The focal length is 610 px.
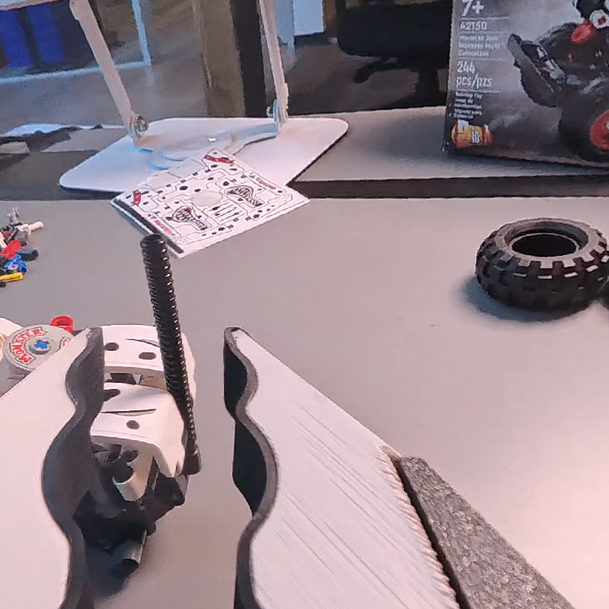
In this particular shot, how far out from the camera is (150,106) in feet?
11.036

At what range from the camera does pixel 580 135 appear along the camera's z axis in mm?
440

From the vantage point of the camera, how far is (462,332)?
0.316 metres

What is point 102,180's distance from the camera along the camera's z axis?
1.770 feet

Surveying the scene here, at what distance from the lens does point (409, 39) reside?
6.307 ft

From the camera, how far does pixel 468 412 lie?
10.62 inches

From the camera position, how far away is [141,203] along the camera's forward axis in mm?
476

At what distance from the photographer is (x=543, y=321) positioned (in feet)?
1.045

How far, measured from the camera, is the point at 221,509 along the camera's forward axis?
229mm
